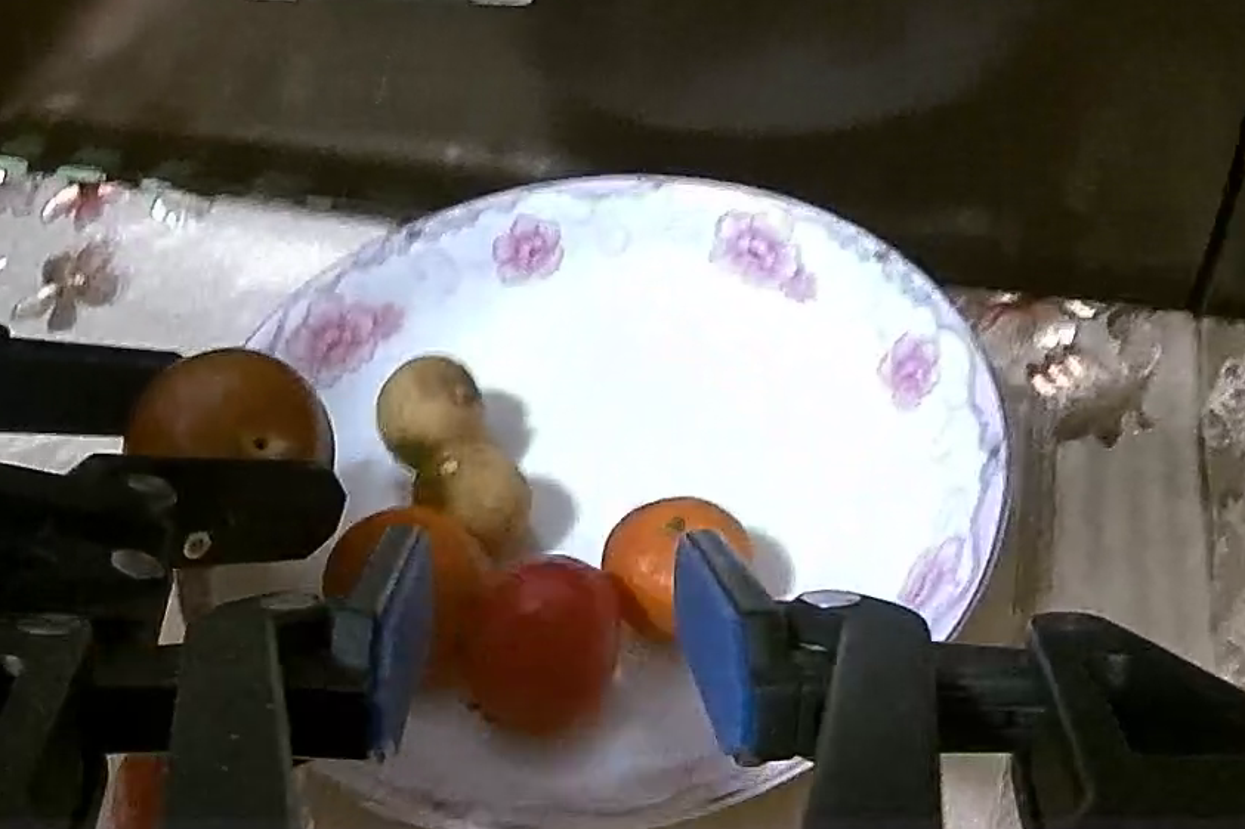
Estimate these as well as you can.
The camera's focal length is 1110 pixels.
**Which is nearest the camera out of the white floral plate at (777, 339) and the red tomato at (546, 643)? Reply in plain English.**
Looks like the red tomato.

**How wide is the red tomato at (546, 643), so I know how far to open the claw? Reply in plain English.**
2.7cm, roughly.

